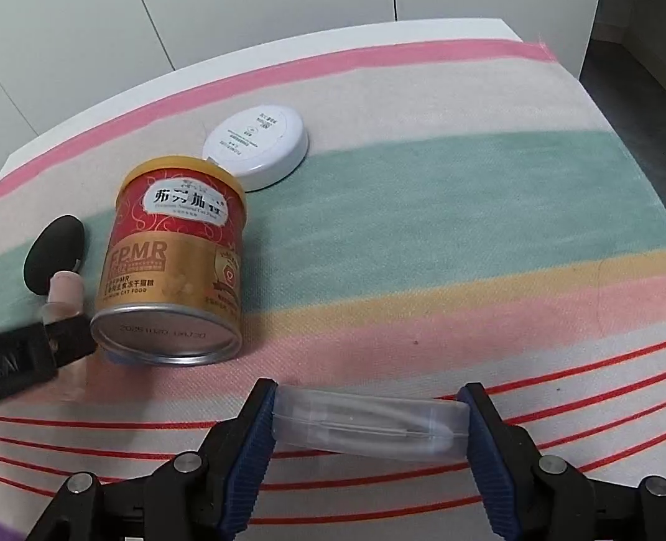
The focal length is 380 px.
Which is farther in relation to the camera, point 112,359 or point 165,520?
point 112,359

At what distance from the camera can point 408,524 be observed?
10.3 cm

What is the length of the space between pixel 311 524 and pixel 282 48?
1.026ft

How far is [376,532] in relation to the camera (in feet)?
0.339

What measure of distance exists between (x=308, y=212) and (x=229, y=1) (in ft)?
2.160

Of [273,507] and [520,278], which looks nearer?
[273,507]

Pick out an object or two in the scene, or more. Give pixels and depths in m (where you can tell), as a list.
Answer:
- clear flat plastic case (370, 418)
- striped cloth (488, 209): 0.158 m
- white round compact (257, 138): 0.187 m
- bottle (64, 290): 0.160 m

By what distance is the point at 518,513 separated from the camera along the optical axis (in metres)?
0.058

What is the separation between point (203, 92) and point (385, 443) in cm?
26.4

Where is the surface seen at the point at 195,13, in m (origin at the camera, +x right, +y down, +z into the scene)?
(-0.277, -0.503, 0.587)

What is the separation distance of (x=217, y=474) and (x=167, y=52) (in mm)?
839

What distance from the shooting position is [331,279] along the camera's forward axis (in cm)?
15.4

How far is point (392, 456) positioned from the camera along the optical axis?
104 millimetres

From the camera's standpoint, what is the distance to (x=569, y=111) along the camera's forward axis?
0.186m

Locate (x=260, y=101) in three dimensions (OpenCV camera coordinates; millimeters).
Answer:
(-49, -111, 232)

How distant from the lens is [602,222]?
145 mm

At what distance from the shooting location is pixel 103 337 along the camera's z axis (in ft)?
0.394

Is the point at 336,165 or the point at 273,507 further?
the point at 336,165
